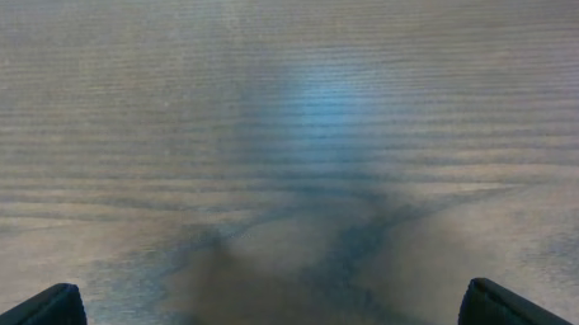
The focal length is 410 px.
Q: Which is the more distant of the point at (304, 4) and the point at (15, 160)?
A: the point at (304, 4)
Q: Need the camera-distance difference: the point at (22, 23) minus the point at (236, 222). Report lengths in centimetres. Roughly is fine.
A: 5 centimetres
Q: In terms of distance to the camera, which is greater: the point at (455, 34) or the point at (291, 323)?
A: the point at (455, 34)
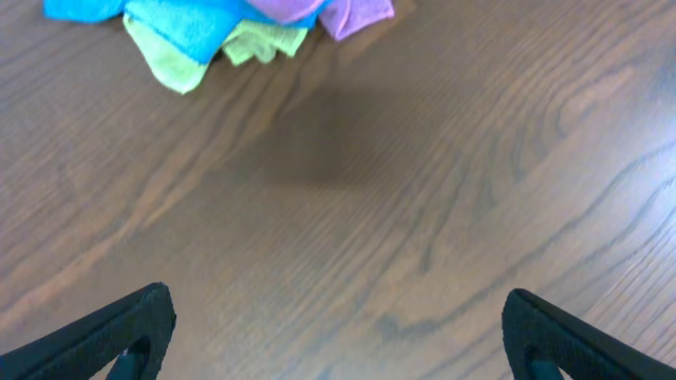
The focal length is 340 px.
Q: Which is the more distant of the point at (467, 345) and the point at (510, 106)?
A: the point at (510, 106)
